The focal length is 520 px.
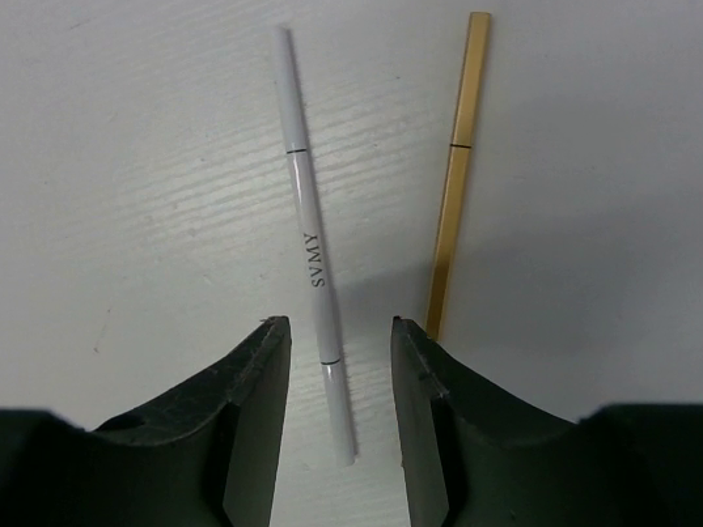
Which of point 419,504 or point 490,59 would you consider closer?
point 419,504

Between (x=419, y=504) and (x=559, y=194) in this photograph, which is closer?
(x=419, y=504)

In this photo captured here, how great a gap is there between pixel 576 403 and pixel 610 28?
118mm

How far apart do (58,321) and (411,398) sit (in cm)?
15.8

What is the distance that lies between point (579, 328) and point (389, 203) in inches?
2.92

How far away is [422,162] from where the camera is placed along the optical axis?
0.548 ft

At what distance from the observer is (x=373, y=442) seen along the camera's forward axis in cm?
18.8

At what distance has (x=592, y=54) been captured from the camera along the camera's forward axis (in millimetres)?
153

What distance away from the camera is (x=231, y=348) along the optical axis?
7.47 inches

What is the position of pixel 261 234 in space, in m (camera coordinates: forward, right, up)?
(0.180, -0.032, 0.010)

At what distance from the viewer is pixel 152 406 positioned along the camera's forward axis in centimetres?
8.3

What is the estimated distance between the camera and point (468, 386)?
9.2 centimetres

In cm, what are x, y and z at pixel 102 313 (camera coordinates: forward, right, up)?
(19.5, -9.5, -1.9)

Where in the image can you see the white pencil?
(313, 245)

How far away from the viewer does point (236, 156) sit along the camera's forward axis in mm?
176

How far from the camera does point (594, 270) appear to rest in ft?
0.542

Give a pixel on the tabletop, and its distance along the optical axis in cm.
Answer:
(122, 102), 17.8 cm

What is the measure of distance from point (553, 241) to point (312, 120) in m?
0.087

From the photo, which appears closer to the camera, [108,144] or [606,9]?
[606,9]
